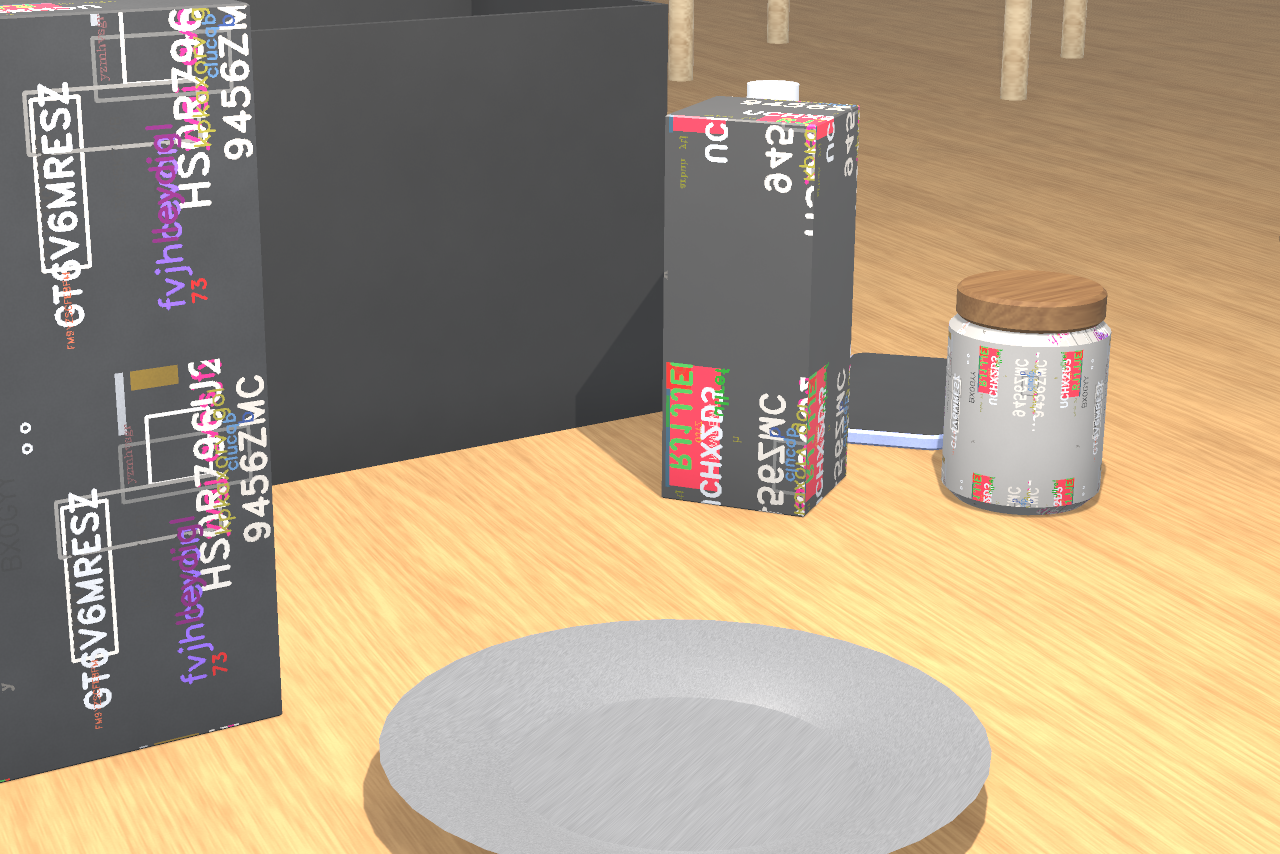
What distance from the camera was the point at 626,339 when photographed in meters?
1.15

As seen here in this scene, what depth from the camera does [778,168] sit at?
0.97 m

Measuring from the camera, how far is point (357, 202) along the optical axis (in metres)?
1.04

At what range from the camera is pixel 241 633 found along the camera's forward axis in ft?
2.55

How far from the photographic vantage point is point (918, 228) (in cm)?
165.4

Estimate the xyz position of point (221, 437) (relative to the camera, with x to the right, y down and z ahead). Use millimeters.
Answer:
(-147, 4, 754)

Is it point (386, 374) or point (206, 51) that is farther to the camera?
point (386, 374)

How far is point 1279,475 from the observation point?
1076 millimetres

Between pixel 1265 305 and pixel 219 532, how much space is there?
87.5cm

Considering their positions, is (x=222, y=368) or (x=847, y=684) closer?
(x=222, y=368)

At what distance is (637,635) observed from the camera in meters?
0.83

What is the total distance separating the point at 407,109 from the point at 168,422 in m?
0.34

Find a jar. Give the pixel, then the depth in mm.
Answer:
[1026, 392], 993 mm

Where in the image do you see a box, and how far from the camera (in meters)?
(758,301), 0.989 meters

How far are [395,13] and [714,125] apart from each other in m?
0.34

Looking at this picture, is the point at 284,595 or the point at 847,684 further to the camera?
the point at 284,595

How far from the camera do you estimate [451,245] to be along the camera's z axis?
1075 mm

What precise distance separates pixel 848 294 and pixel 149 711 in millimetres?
419

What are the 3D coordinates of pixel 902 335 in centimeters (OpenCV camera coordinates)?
(16.4, -5.7, 133.9)
